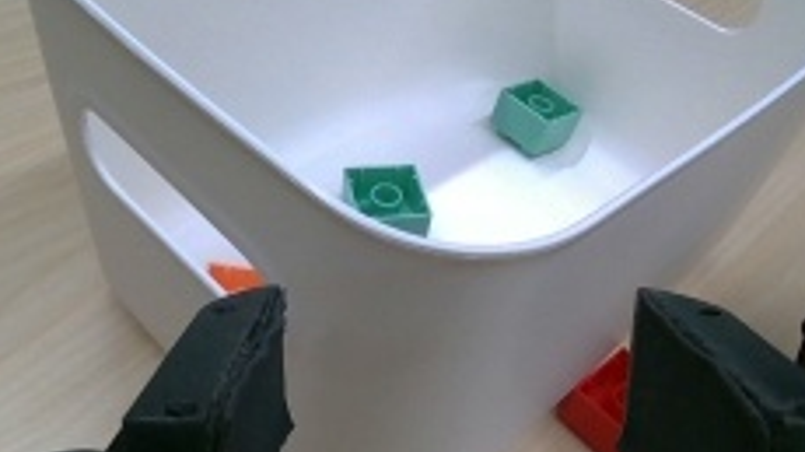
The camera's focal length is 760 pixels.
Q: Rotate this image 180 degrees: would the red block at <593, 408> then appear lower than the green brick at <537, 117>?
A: No.
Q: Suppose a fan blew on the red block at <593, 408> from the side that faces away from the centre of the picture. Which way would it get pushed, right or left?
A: Left.
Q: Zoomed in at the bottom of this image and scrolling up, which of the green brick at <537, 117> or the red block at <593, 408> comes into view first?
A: The red block.
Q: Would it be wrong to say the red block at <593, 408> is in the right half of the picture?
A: No.
